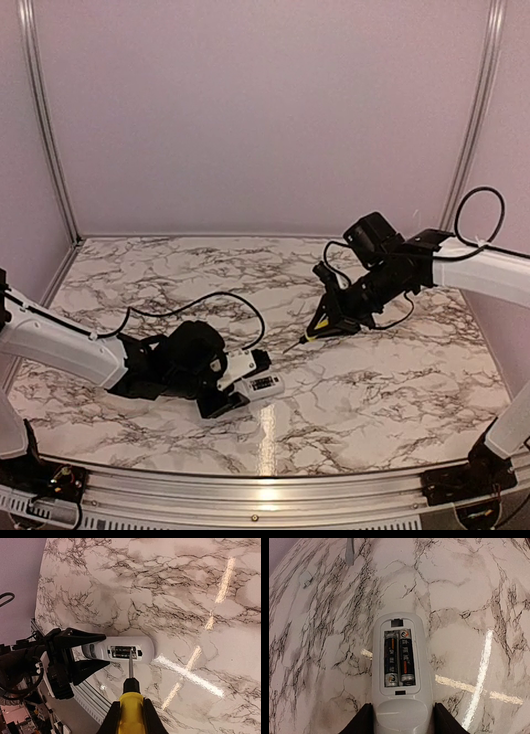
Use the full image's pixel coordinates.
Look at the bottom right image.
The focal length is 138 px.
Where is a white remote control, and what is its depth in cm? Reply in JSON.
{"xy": [401, 709], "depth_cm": 7.9}
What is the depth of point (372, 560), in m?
0.187
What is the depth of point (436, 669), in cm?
12.6
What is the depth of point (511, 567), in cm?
14.5
